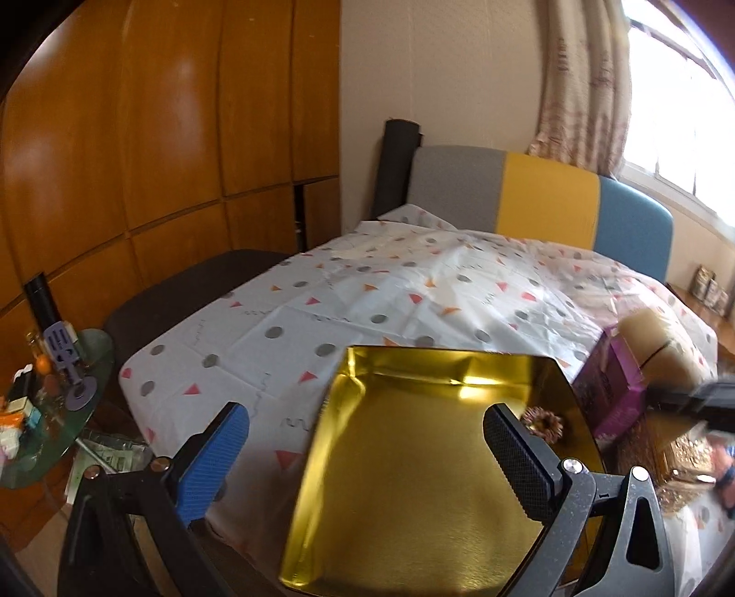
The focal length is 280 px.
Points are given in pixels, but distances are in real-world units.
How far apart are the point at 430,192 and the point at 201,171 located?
2.816ft

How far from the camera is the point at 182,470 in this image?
61 mm

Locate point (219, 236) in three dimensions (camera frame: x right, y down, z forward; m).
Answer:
(-0.534, -0.310, 0.907)

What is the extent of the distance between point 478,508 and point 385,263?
0.543 m

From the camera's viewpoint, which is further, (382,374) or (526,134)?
(526,134)

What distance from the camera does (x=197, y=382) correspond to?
1.154 ft

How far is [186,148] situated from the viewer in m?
0.654

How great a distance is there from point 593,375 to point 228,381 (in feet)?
1.562

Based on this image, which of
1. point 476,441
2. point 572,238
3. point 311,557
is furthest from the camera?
point 572,238

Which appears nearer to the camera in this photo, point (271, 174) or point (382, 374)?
point (382, 374)

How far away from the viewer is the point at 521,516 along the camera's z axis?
19.1 centimetres

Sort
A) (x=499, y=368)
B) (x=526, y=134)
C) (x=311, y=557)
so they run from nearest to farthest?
(x=311, y=557), (x=499, y=368), (x=526, y=134)

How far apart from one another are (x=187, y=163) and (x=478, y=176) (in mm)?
1033

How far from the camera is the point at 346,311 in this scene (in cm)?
50.4

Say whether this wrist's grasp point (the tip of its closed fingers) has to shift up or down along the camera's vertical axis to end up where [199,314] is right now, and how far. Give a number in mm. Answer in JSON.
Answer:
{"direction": "up", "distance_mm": 48}

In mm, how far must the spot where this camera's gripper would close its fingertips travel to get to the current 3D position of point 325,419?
150

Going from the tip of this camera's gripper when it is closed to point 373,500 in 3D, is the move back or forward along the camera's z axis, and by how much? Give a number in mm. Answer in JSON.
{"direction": "forward", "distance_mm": 96}

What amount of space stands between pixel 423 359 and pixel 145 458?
72.4cm

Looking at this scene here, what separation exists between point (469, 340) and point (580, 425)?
8.78 inches

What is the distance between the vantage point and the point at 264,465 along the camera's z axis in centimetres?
25.3

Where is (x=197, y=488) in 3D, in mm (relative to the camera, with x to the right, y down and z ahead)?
(-51, 51, 64)

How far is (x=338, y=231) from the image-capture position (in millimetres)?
1575

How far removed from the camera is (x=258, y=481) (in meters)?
0.237

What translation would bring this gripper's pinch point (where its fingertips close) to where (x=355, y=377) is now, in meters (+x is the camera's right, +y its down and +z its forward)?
(-0.011, 0.039, 0.232)

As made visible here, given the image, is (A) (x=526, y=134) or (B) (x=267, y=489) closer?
(B) (x=267, y=489)

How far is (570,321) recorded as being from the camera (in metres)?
0.493

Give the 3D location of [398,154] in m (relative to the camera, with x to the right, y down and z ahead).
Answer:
(0.150, -0.731, 1.080)
